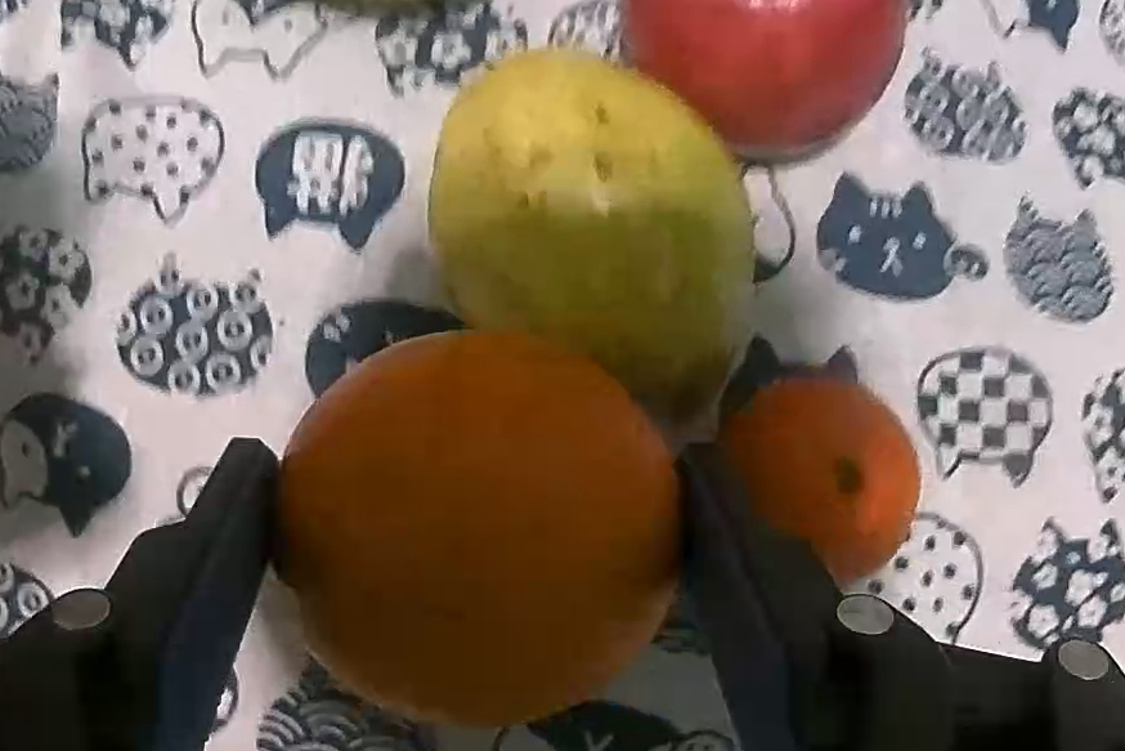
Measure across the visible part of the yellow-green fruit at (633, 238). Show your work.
Real span ≈ 6.7 cm
Edge pixels: (436, 141), (751, 297)
Span in the image = √((751 − 436)² + (297 − 141)²) = 352 px
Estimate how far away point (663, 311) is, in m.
0.134
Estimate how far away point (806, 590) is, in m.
0.078
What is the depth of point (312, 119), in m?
0.205
